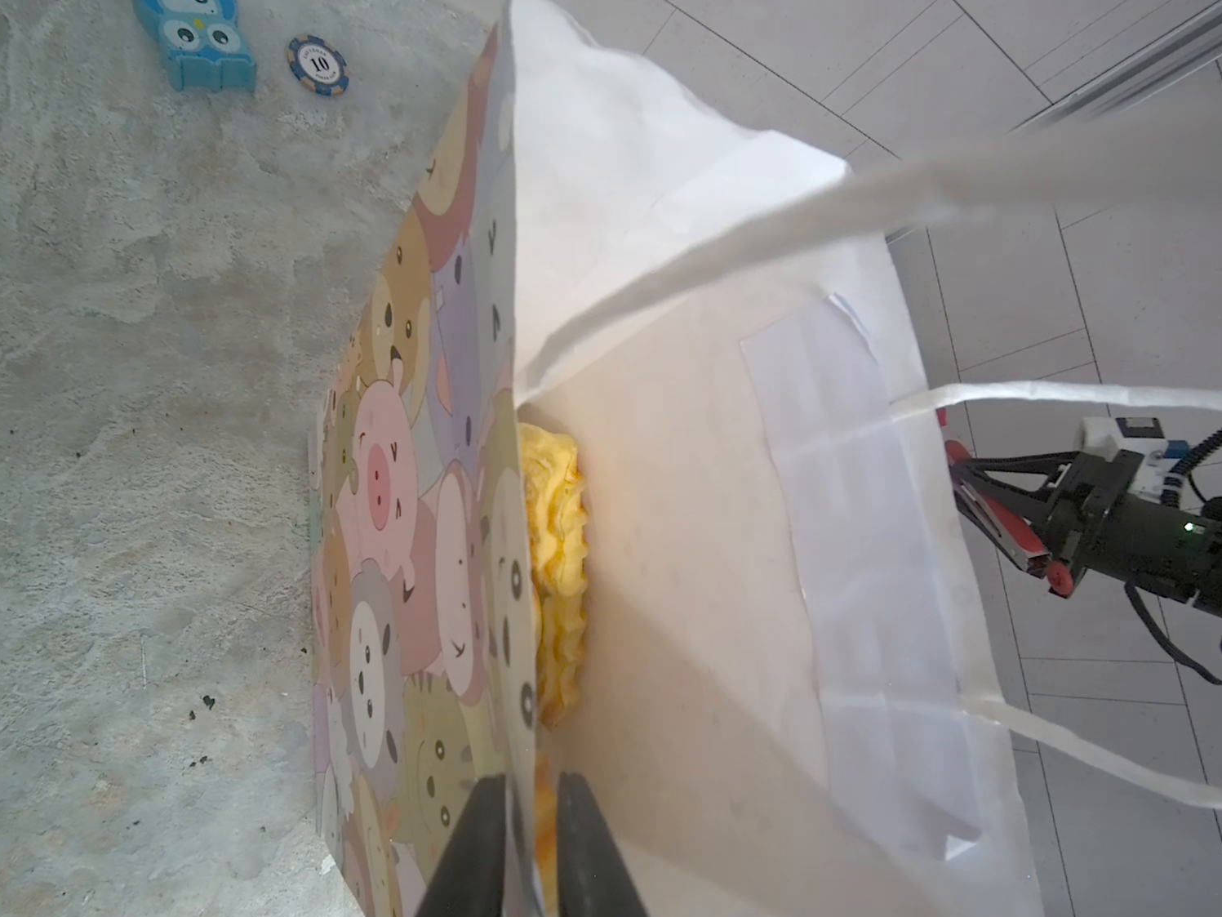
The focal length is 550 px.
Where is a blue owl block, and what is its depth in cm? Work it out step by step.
Location: (185, 10)
Edge pixels: (157, 41), (236, 16)
Size in pixels = √((236 - 157)² + (41 - 16)²) = 83 px
Physical size ≈ 5.1 cm
Distance from the camera = focal length × physical size / size in pixels = 550 × 5.1 / 83 = 33.8 cm
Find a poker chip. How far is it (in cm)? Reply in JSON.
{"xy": [322, 71], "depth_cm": 36.9}
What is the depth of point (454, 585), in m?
0.12
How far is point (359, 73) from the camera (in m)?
0.39
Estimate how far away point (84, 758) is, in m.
0.25
